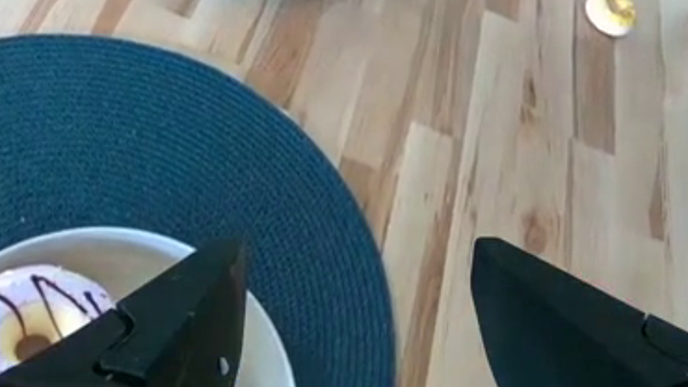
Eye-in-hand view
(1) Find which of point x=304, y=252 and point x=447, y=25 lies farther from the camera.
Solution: Point x=447, y=25.
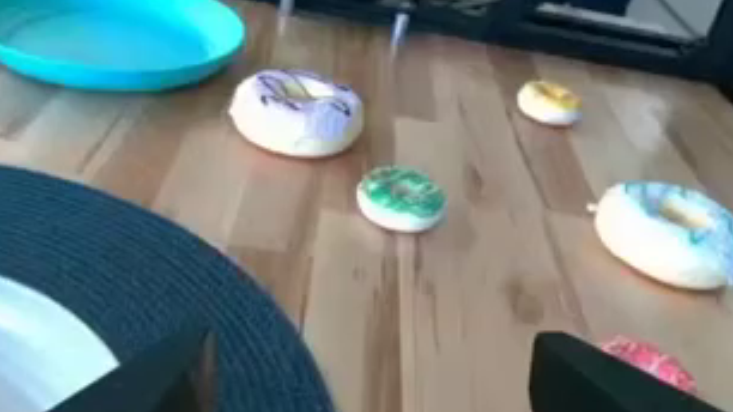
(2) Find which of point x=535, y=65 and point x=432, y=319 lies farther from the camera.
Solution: Point x=535, y=65.
